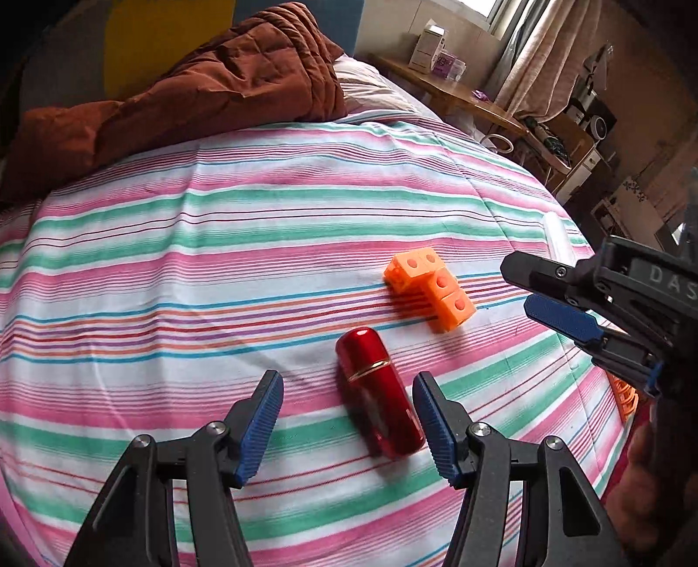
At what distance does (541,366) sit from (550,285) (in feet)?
0.438

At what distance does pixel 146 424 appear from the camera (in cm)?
10.0

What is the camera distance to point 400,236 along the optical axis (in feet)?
0.692

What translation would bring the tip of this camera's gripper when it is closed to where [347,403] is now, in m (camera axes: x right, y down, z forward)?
(0.001, 0.018, 0.007)

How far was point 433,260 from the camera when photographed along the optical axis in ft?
0.590

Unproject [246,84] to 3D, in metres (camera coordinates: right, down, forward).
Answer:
(-0.114, -0.251, 0.212)

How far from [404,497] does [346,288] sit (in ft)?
0.437

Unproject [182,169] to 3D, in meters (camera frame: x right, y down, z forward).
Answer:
(-0.151, -0.125, 0.189)

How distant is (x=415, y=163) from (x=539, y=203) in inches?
10.83

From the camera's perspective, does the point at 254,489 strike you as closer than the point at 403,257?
Yes

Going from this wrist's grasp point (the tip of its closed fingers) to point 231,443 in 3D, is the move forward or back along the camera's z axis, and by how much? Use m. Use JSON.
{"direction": "back", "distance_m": 0.060}

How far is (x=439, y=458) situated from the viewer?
3.15 inches

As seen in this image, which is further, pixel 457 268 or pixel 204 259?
pixel 457 268

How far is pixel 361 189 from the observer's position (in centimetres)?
22.8

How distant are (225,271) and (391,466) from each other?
0.152 m

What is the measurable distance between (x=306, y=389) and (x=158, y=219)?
166 millimetres

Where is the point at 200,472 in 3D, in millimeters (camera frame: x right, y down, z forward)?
(-40, 46, 54)

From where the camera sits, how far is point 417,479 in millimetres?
123

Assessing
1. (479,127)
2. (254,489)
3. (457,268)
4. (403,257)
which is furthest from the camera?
(479,127)

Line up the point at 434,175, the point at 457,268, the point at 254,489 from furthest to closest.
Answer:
1. the point at 434,175
2. the point at 457,268
3. the point at 254,489

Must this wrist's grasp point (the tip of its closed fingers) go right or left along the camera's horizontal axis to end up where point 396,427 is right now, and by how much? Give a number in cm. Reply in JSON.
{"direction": "right", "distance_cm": 2.5}

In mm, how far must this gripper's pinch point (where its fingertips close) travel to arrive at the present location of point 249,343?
56

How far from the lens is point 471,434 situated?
7.2cm

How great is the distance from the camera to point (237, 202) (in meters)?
0.185

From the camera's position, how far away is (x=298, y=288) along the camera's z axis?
0.165 metres

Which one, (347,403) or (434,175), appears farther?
(434,175)

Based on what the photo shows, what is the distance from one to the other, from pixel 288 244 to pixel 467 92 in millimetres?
1050
